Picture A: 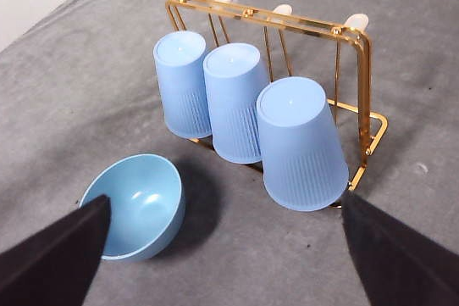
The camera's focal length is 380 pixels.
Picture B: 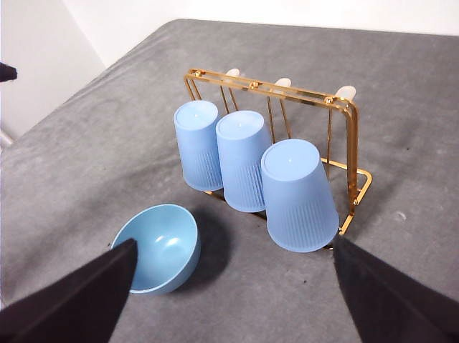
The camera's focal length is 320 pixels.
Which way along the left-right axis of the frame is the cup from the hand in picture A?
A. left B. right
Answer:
B
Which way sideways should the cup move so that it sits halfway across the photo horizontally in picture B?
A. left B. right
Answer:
A
